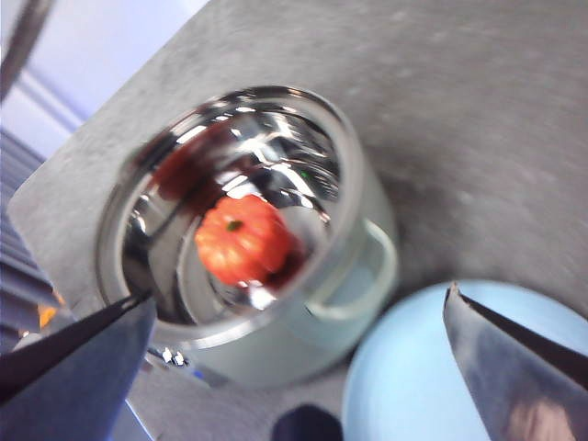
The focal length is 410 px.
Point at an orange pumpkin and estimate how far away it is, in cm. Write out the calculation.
Location: (240, 241)
Endpoints: (207, 270), (276, 213)
Apparent size = sqrt((276 - 207)**2 + (270 - 213)**2) = 89 px
True size ~ 7.5 cm
Distance = focal length * true size / apparent size = 410 * 7.5 / 89 = 34.6 cm
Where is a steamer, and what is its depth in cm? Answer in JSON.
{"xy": [364, 266], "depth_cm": 28.5}
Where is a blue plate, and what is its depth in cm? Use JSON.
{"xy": [413, 386], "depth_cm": 32.8}
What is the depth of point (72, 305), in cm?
51.9
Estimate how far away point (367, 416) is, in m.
0.325
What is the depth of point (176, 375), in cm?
41.7
